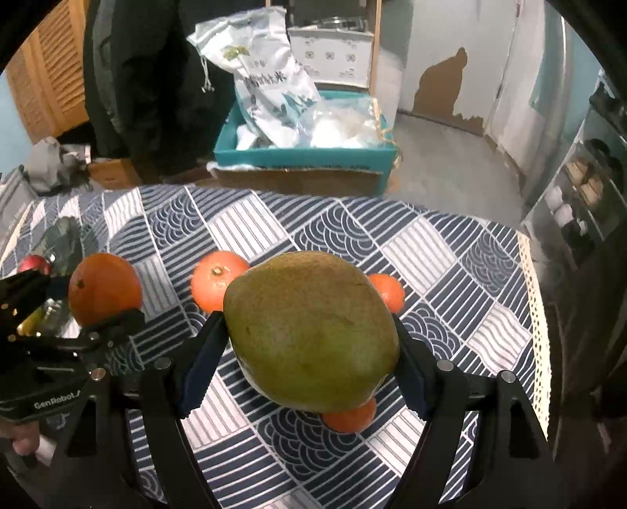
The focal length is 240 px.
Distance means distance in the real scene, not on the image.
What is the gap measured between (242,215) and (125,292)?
0.570 feet

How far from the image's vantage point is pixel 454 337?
21.0 cm

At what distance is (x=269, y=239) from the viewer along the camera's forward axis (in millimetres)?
274

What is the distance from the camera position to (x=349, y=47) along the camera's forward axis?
0.439m

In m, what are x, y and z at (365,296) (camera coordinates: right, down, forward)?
(0.023, 0.016, 0.087)

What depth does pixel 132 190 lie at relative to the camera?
0.306m

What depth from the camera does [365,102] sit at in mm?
349

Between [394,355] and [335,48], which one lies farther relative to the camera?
[335,48]

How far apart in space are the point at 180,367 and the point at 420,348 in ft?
0.297

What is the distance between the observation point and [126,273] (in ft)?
0.443

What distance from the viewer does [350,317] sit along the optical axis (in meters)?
0.081

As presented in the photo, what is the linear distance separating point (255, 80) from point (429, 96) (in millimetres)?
1314

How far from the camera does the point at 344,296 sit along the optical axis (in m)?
0.085

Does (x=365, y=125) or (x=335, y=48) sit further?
(x=335, y=48)

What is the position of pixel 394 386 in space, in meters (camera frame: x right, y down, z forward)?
(0.087, 0.126, 0.192)

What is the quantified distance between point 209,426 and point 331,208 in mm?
266

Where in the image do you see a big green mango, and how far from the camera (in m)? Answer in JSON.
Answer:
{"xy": [311, 330], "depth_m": 0.080}

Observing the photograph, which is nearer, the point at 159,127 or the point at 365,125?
the point at 365,125
